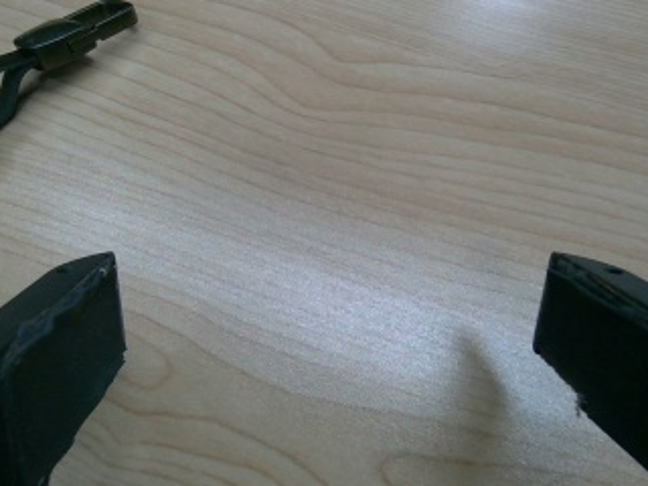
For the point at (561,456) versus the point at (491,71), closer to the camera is the point at (561,456).
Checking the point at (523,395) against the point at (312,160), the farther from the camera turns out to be the point at (312,160).
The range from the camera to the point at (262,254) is 12.5 centimetres.
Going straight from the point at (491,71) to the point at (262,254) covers 10.6 centimetres.
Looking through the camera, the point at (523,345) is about 11.7 centimetres away.
